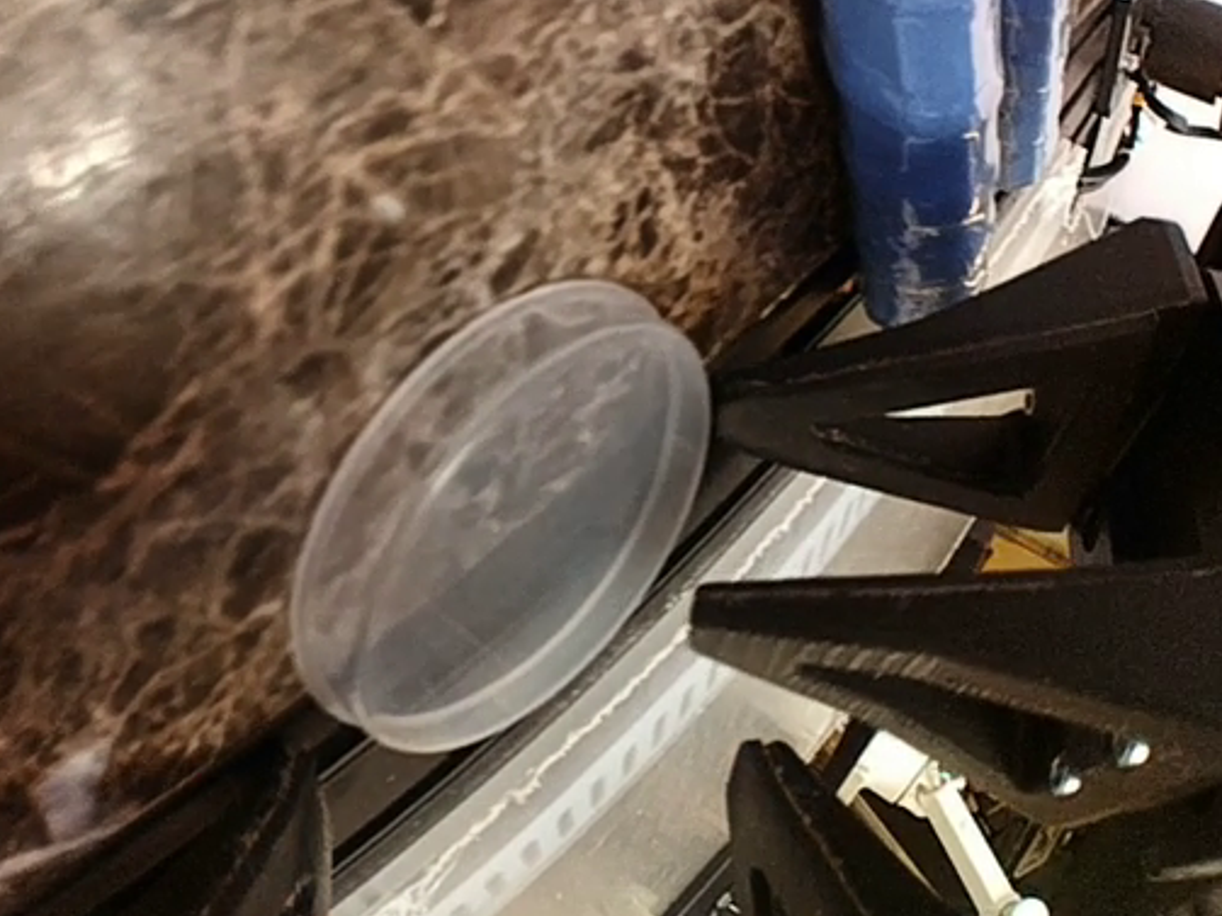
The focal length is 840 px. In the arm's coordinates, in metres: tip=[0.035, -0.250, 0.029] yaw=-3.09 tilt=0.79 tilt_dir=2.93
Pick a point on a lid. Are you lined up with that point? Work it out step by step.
Lid: at (501, 513)
Going straight down, the gripper lands at: (448, 716)
Offset right in the image ≈ 0.016 m
Offset up in the image ≈ 0.022 m
Image right, in the arm's axes = (cos(yaw), sin(yaw)) = (cos(-3.09), sin(-3.09)) = (-0.999, -0.052)
Image up, in the arm's axes = (-sin(yaw), cos(yaw)) = (0.052, -0.999)
Move = offset right · image right + offset up · image up = 0.016 · (-0.999, -0.052) + 0.022 · (0.052, -0.999) = (-0.015, -0.023) m
New position = tip + move = (0.035, -0.250) + (-0.015, -0.023) = (0.020, -0.273) m
Distance to move = √((-0.015)² + (-0.023)²) = 0.027 m
Lined up (within 0.02 m)? 0.027 ≥ 0.02, so no
